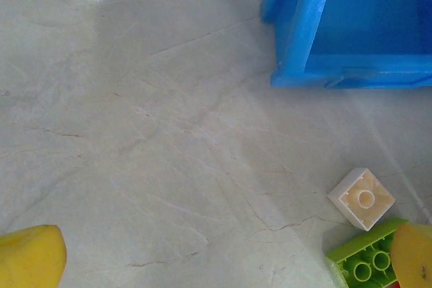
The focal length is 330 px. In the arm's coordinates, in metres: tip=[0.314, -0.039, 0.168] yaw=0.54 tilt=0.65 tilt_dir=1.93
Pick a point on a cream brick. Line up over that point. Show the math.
Cream brick: pixel (364, 199)
Where the gripper would land: (199, 205)
Gap right in the picture ≈ 0.118 m
Gap up in the picture ≈ 0.004 m
Picture right, in the arm's axes = (cos(yaw), sin(yaw)) = (cos(0.54), sin(0.54)) = (0.858, 0.514)
Picture up, in the arm's axes = (-sin(yaw), cos(yaw)) = (-0.514, 0.858)
Move = gap right × picture right + gap up × picture up = 0.118 × (0.858, 0.514) + 0.004 × (-0.514, 0.858) = (0.099, 0.064) m
Goal = tip + move = (0.314, -0.039) + (0.099, 0.064) = (0.413, 0.025) m
Length of the move = √(0.099² + 0.064²) = 0.118 m
Already lined up (within 0.02 m)? 0.118 ≥ 0.02, so no
